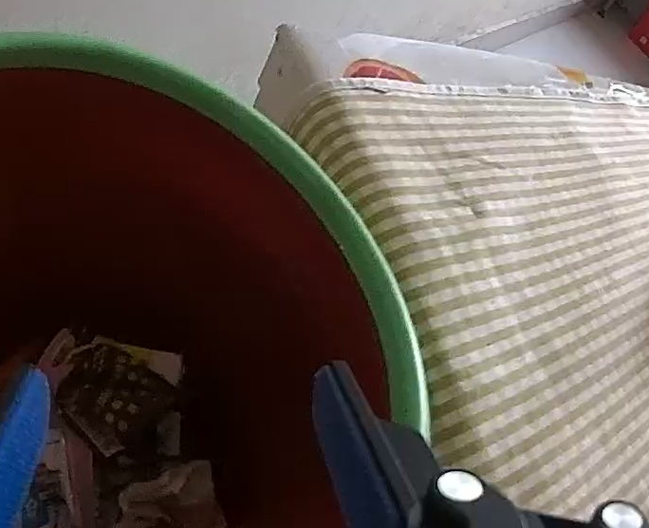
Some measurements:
Give me the depth of point [352, 235]. I need it in mm. Answer in JSON. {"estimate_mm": 224}
Point [126, 236] — depth? I need it in mm. Answer in JSON. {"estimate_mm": 276}
Which is more close to camera, point [647, 93] or point [148, 477]? Answer in JSON. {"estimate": "point [148, 477]"}
Camera distance of point [73, 177]? I need it in mm. Answer in JSON. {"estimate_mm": 246}
Checking: how far is point [352, 235] from point [126, 236]? I need it in mm. Answer in JSON. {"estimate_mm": 120}
Tell me which of point [545, 173] and point [522, 301] is more distant from the lens. Answer in JSON. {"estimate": "point [545, 173]"}
Report the point-to-point distance between point [148, 477] and point [522, 301]. I need it in mm. Answer in JSON. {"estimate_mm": 206}
